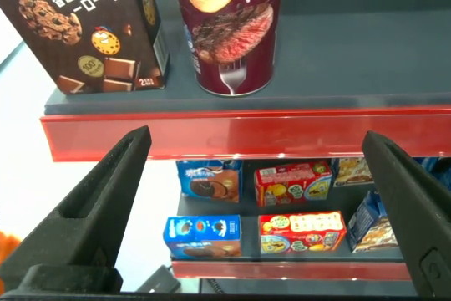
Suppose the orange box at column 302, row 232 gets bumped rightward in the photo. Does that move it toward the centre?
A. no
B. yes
A

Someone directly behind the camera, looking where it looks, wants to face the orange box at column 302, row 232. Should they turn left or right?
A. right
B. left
A

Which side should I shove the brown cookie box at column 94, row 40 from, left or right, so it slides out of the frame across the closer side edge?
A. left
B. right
B

